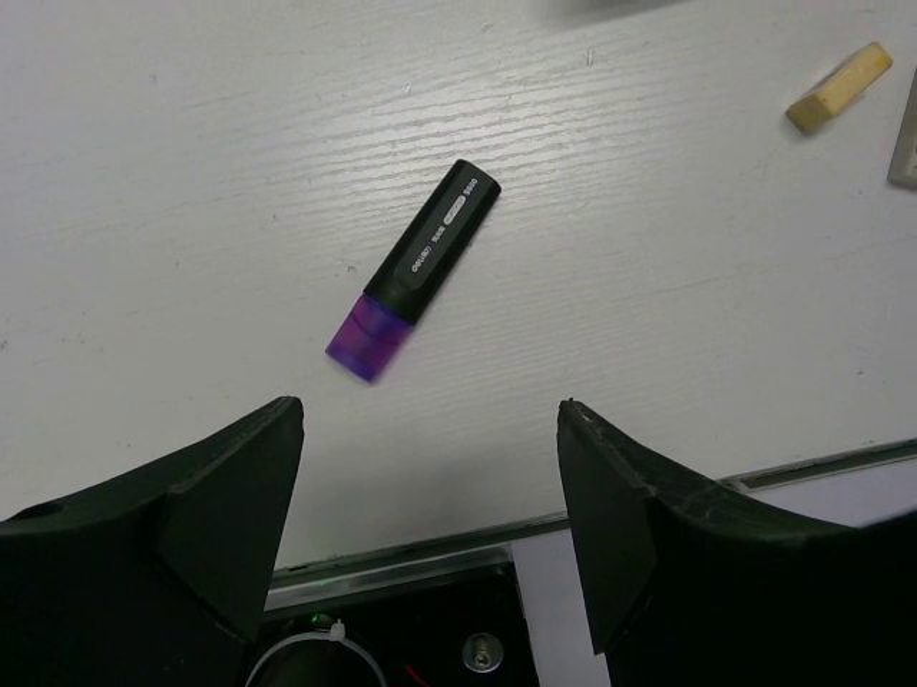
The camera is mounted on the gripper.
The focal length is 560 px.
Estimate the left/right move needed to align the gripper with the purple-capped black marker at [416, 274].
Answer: Left: 0.009 metres.
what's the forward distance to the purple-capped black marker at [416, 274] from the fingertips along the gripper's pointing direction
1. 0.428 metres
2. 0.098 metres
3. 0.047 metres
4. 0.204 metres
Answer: 2
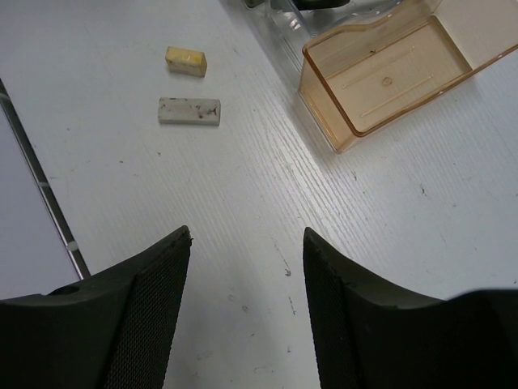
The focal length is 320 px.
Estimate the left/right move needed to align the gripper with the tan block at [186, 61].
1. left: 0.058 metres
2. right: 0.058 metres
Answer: 1
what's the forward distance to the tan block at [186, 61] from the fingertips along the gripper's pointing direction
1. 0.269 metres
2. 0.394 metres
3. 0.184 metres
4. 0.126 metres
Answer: 3
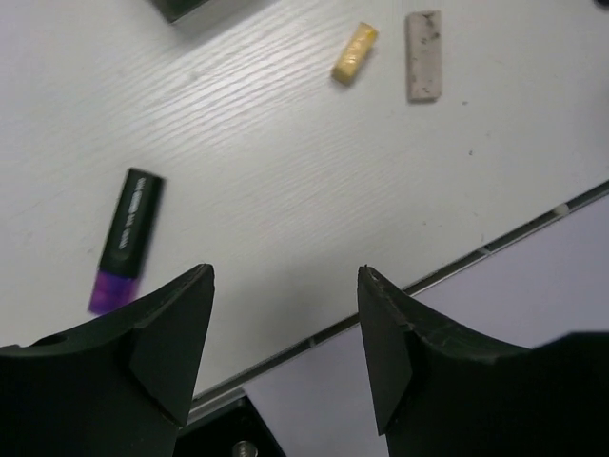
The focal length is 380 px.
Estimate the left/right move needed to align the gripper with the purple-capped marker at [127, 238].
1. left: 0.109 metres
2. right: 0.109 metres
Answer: 1
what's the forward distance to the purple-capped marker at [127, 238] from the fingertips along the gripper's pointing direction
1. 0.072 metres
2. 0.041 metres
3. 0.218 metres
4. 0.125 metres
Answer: 1
